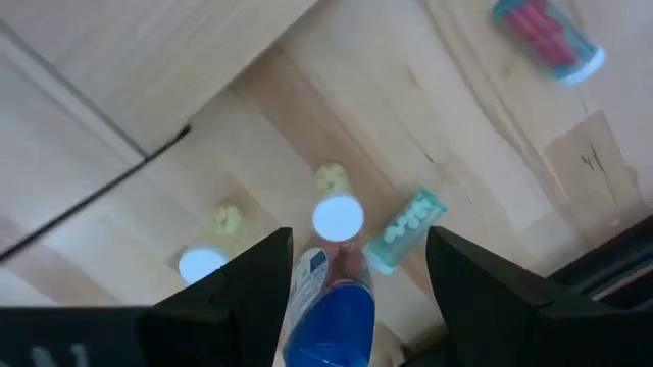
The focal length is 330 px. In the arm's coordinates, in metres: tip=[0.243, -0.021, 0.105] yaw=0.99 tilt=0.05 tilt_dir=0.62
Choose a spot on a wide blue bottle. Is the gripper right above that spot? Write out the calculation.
Wide blue bottle: pixel (332, 316)
Going straight down, the gripper lands at: (339, 146)
Offset right in the image: about -0.008 m
Offset up in the image: about -0.070 m
Image right, in the arm's axes = (cos(yaw), sin(yaw)) = (cos(0.99), sin(0.99)) = (0.549, 0.836)
Image up, in the arm's axes = (-sin(yaw), cos(yaw)) = (-0.836, 0.549)
Move = offset right * image right + offset up * image up = -0.008 * (0.549, 0.836) + (-0.070) * (-0.836, 0.549) = (0.054, -0.045) m
New position = tip + move = (0.243, -0.021) + (0.054, -0.045) = (0.297, -0.066) m
Distance to move = sqrt(0.054^2 + (-0.045)^2) = 0.070 m
Lined up (within 0.02 m)? 0.070 >= 0.02, so no
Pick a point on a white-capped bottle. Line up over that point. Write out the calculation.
White-capped bottle: pixel (339, 216)
Going straight down, the gripper lands at: (339, 146)
Offset right in the image: about -0.004 m
Offset up in the image: about -0.021 m
Image right, in the arm's axes = (cos(yaw), sin(yaw)) = (cos(0.99), sin(0.99)) = (0.549, 0.836)
Image up, in the arm's axes = (-sin(yaw), cos(yaw)) = (-0.836, 0.549)
Move = offset right * image right + offset up * image up = -0.004 * (0.549, 0.836) + (-0.021) * (-0.836, 0.549) = (0.015, -0.015) m
New position = tip + move = (0.243, -0.021) + (0.015, -0.015) = (0.258, -0.036) m
Distance to move = sqrt(0.015^2 + (-0.015)^2) = 0.021 m
Already lined up (within 0.02 m)? 0.021 >= 0.02, so no
